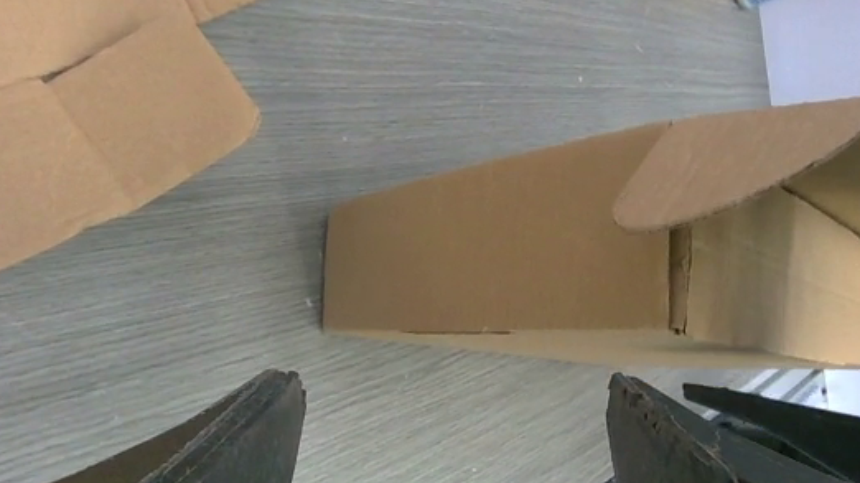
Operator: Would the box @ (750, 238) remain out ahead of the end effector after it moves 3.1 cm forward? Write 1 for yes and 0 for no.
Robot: 1
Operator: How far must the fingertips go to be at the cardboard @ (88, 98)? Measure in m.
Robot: That's about 0.185 m.
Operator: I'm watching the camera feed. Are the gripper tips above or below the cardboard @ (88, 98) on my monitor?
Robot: The gripper tips appear below the cardboard @ (88, 98) in the 2D image.
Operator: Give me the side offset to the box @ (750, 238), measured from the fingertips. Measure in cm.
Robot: I'd say 9.5 cm right.
